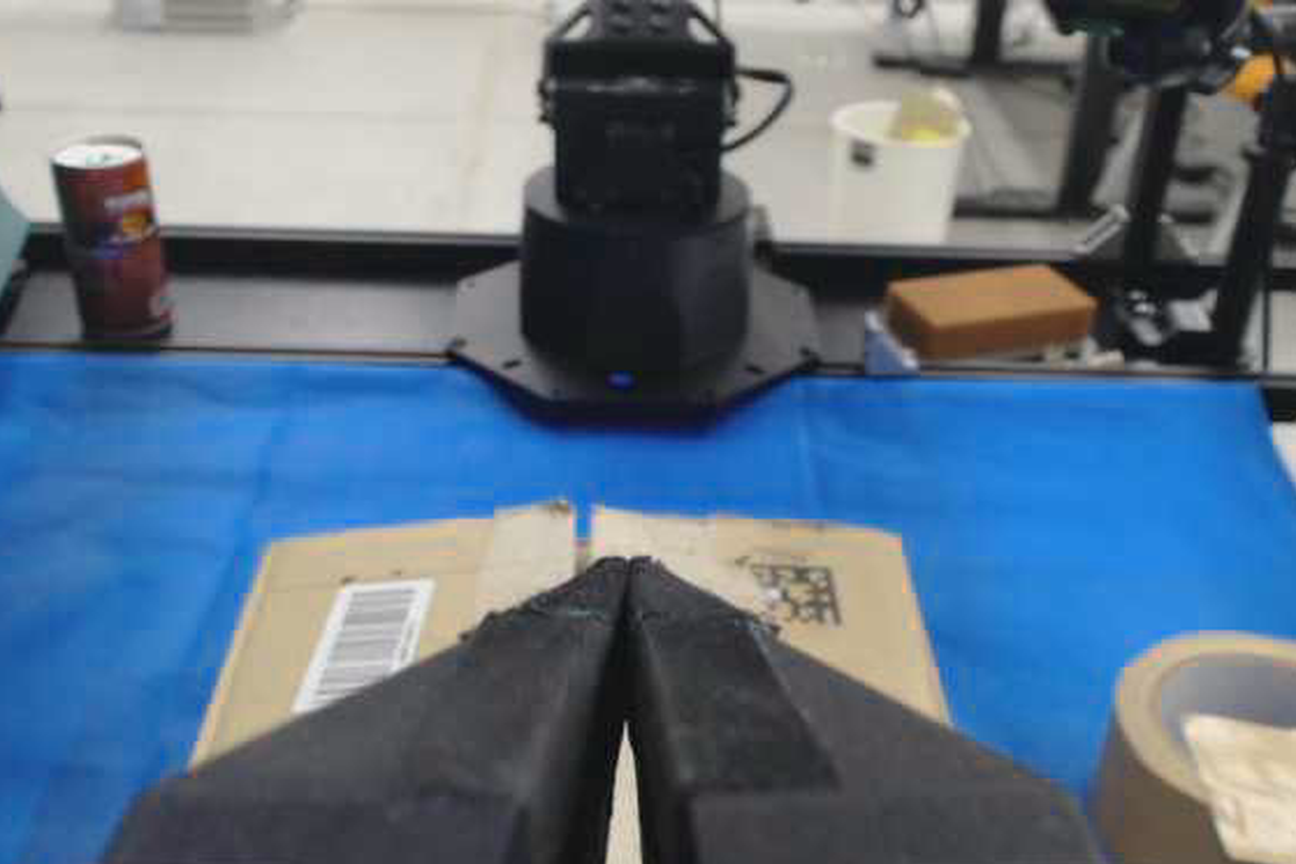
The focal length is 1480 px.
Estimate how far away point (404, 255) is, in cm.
90.6
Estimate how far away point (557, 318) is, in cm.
77.0
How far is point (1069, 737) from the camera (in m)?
0.57
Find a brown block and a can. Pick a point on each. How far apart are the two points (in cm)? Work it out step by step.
Brown block: pixel (991, 309), depth: about 85.3 cm
Can: pixel (112, 232), depth: about 83.6 cm
Gap across the image: about 50.4 cm
Depth gap = 85.3 - 83.6 = 1.7 cm
Straight-line distance = sqrt(gap across the image^2 + depth gap^2) = sqrt(50.4^2 + 1.7^2) = 50.4 cm
